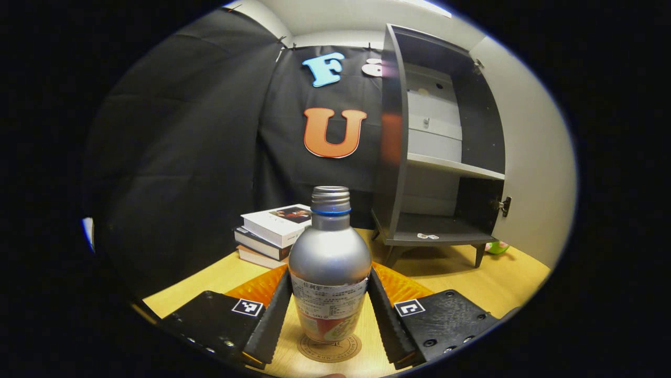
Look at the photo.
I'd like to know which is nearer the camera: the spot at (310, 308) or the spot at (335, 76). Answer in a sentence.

The spot at (310, 308) is closer.

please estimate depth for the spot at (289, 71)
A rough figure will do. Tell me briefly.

Maybe 730 millimeters.

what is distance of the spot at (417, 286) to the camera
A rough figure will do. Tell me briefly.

Somewhere near 86 millimeters.

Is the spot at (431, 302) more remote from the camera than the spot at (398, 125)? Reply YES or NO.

NO

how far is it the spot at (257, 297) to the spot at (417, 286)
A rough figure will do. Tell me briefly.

106 millimeters

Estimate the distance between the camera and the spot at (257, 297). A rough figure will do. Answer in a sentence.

Its depth is about 79 millimeters.

